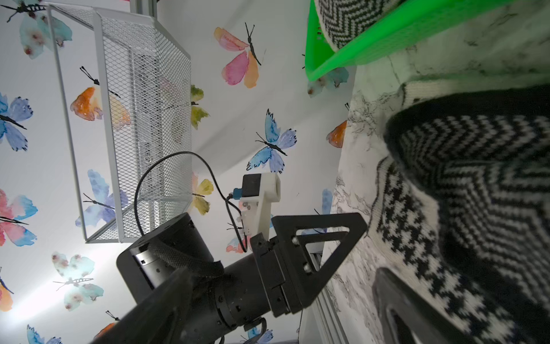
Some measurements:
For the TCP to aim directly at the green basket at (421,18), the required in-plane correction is 9.5 centimetres right and 11.5 centimetres up.
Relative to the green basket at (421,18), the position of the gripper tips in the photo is lower.
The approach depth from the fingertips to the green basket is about 9.4 centimetres.
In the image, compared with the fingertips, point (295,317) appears lower.
